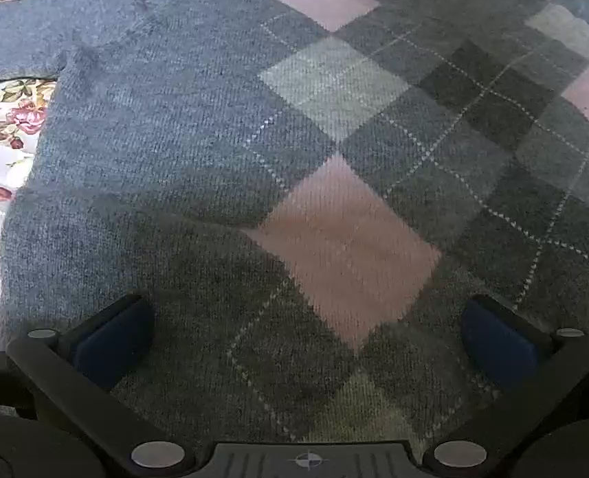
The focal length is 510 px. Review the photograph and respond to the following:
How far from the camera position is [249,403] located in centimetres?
11.6

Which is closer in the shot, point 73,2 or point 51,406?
point 51,406

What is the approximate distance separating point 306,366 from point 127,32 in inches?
7.79

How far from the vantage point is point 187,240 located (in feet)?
0.491

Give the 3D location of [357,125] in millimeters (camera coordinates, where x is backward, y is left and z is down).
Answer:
(-193, -24, -44)

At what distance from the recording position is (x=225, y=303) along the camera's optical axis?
13.5cm

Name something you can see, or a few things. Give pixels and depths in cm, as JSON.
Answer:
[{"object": "grey argyle knit sweater", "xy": [313, 139], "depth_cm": 18.7}]

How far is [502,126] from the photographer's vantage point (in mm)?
197

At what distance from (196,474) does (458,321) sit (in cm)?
9.1

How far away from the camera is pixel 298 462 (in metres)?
0.063

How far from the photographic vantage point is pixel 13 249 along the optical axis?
144mm

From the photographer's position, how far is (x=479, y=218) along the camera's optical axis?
0.160 meters

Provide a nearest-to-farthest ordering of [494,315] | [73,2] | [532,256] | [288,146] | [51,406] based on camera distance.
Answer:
[51,406] < [494,315] < [532,256] < [288,146] < [73,2]

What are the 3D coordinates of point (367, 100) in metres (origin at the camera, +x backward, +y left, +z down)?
(-0.206, -0.030, -0.057)

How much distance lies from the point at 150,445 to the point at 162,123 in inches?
5.81

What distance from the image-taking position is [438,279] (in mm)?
142

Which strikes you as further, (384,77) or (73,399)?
(384,77)

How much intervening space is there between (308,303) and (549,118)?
0.146m
